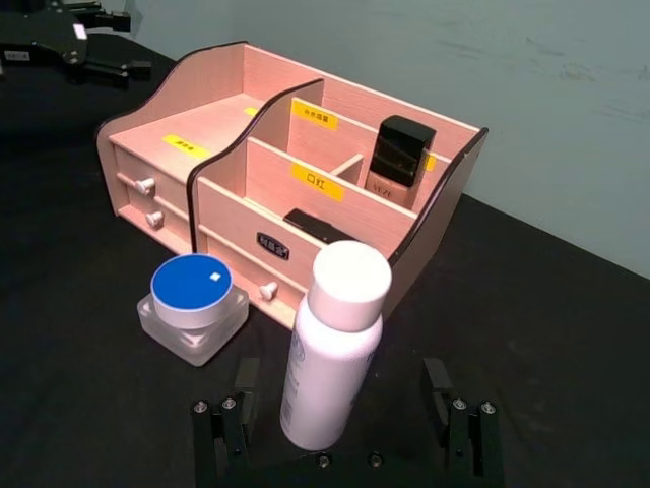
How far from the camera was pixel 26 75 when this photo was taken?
599 millimetres

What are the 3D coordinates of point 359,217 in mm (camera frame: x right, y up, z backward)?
(28, 21, -307)

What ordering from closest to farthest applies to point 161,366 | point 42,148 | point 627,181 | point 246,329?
1. point 161,366
2. point 246,329
3. point 627,181
4. point 42,148

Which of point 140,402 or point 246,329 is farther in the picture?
point 246,329

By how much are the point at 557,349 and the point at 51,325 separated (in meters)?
0.405

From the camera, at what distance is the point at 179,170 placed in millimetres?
323

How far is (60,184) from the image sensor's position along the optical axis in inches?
16.47

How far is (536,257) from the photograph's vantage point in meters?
0.436

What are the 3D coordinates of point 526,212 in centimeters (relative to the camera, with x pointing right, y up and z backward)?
(25.7, 3.9, -50.2)

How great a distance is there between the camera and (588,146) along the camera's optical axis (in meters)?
0.430

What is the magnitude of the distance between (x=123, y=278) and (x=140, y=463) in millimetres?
156

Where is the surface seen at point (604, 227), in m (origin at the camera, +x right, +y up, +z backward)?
(0.326, 0.020, -0.458)

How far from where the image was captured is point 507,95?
453mm

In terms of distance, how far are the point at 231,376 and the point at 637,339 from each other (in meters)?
0.365

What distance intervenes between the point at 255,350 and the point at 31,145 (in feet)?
1.268

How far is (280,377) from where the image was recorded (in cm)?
28.8

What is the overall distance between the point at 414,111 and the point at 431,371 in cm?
26.8

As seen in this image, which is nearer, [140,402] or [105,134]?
[140,402]

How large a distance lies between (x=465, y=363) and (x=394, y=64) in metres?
0.381

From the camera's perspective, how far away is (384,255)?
311mm

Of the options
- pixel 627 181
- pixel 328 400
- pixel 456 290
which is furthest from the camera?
pixel 627 181

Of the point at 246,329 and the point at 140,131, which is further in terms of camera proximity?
the point at 140,131

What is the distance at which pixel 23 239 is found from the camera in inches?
13.87
